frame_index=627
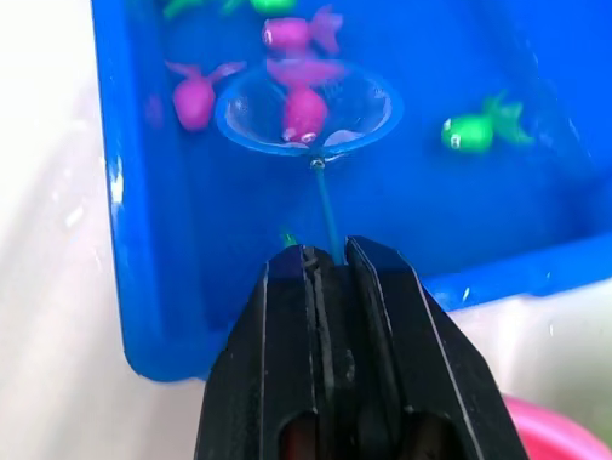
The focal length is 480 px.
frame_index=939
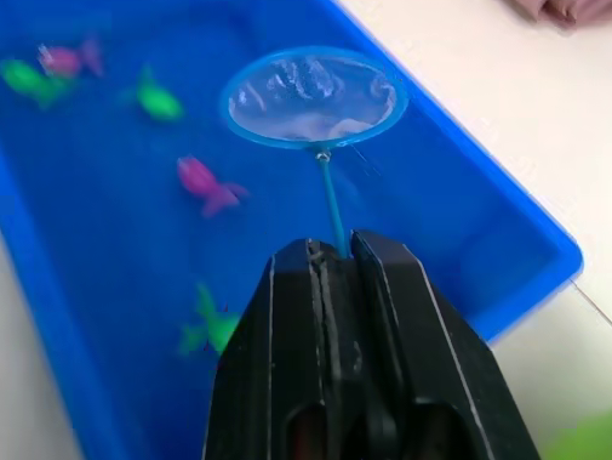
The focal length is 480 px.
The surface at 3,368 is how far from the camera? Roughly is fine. About 8 inches.
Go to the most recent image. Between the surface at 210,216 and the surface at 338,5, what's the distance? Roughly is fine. About 5 inches.
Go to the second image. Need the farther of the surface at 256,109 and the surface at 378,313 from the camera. The surface at 256,109.
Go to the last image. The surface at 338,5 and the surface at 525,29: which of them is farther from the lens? The surface at 525,29.
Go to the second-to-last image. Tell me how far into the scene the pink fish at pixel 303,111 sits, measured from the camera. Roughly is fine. About 7 inches.
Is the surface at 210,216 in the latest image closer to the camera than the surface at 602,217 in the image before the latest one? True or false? False.
